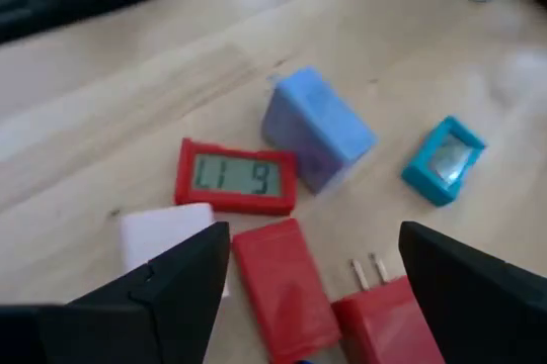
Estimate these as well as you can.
For the fingertips to be even with the red plastic block at column 285, row 278, the arm must advance 3.2 cm.
In the wrist camera image, the vertical offset of the red plastic block at column 285, row 278 from the gripper's pointing line is 4.0 cm down.
From the end effector fingertips to the light blue cube at column 317, row 127 it is 6.9 cm.
The sideways correction needed to align the end effector with the red plastic block at column 285, row 278 is 1.2 cm to the left.
